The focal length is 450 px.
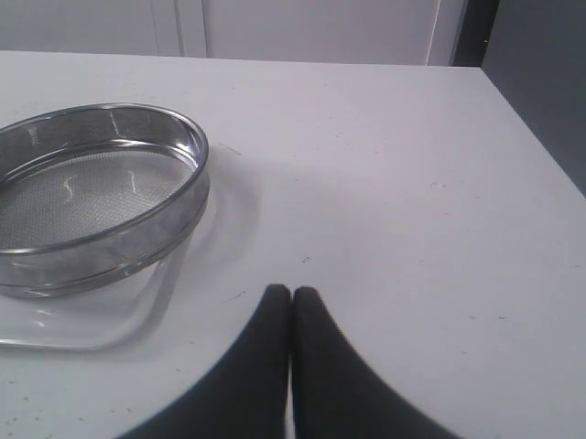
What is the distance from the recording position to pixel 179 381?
27.8 centimetres

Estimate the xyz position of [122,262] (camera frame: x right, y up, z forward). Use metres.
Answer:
(-0.120, -0.044, 0.321)

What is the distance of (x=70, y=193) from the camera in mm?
413

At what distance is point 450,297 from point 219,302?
170 millimetres

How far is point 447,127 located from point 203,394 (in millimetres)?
536

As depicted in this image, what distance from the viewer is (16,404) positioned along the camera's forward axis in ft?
0.868

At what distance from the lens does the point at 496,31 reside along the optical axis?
2.308 ft

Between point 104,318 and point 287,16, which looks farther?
point 287,16

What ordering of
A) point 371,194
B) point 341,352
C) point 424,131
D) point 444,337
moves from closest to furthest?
point 341,352
point 444,337
point 371,194
point 424,131

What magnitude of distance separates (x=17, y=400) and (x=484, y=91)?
2.086ft

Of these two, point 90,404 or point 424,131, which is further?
point 424,131

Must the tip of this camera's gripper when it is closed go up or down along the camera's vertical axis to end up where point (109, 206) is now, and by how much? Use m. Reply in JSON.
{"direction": "up", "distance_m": 0.027}

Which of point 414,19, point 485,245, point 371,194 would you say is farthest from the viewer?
point 414,19

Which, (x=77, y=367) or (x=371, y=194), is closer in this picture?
(x=77, y=367)

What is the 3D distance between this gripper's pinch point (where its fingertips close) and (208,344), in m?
0.197

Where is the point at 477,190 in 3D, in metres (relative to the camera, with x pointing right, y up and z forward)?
(0.182, 0.009, 0.445)

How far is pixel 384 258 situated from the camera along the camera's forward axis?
1.200 ft

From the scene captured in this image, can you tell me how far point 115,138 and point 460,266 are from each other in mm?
344

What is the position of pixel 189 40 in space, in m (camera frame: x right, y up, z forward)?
(-0.197, 0.308, 0.876)

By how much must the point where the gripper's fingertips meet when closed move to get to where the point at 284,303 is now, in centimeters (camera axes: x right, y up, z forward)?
(-0.1, 0.8, -1.4)

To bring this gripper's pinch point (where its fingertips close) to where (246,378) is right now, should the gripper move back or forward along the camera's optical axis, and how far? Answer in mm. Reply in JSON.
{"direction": "back", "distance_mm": 46}

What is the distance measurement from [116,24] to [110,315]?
0.711m

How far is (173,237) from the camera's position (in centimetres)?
34.5

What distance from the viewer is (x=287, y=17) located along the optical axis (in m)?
0.841

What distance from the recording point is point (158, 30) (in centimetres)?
86.3

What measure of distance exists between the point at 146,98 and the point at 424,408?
50.6 centimetres

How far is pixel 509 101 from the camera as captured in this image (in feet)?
2.067
